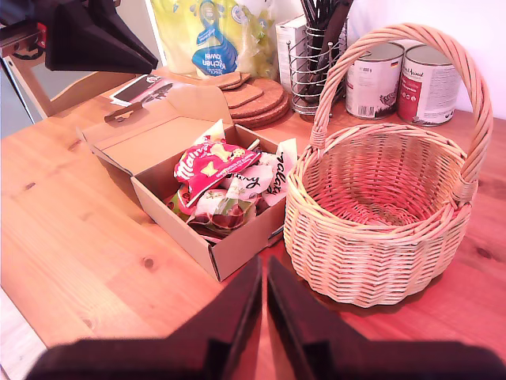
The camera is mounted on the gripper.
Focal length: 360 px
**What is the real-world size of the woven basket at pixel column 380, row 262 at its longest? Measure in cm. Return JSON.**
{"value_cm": 26.5}

